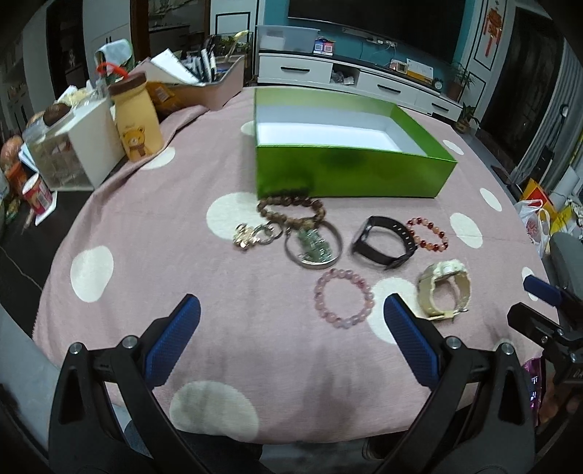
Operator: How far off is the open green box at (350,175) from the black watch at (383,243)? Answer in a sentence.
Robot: distance from the black watch at (383,243) to the open green box at (350,175) is roughly 8.5 cm
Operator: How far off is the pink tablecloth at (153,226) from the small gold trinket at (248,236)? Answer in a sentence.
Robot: distance from the small gold trinket at (248,236) to the pink tablecloth at (153,226) is roughly 11.5 cm
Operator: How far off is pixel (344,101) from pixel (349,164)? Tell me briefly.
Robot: distance from pixel (349,164) to pixel (344,101) is roughly 21.1 cm
